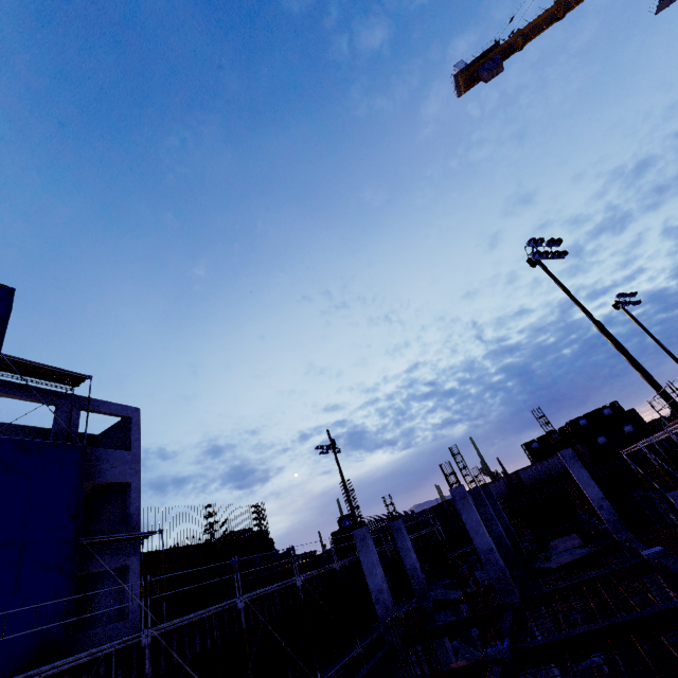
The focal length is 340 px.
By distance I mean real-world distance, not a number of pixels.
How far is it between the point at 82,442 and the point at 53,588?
11082 millimetres

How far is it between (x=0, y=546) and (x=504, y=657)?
16.5 m

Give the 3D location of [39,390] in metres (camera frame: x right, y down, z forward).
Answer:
(-15.35, 2.64, 17.39)

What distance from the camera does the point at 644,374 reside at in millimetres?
16422

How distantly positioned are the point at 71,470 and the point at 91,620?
338 inches

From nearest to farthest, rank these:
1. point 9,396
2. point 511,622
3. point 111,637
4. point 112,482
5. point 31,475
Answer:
point 511,622 → point 31,475 → point 111,637 → point 9,396 → point 112,482

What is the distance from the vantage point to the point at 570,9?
144 ft

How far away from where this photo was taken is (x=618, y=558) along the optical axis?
20734mm

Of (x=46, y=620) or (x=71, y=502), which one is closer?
(x=46, y=620)

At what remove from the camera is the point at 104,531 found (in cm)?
1656

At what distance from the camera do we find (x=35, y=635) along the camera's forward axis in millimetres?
11633

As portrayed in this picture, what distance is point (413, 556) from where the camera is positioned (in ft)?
62.0

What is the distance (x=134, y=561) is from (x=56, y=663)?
387 inches

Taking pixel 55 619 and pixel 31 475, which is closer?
pixel 55 619

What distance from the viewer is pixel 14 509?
506 inches

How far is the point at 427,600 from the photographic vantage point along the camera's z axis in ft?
58.1

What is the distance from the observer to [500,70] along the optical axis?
1772 inches

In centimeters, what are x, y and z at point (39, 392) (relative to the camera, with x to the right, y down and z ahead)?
(-1530, 273, 1733)

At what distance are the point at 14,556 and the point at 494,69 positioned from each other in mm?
62929

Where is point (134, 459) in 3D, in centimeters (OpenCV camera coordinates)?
(-1193, 700, 1973)

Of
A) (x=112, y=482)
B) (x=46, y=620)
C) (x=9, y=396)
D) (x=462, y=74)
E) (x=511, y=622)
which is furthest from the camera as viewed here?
(x=462, y=74)

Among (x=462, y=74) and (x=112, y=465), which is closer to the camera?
(x=112, y=465)

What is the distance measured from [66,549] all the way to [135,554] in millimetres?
4467
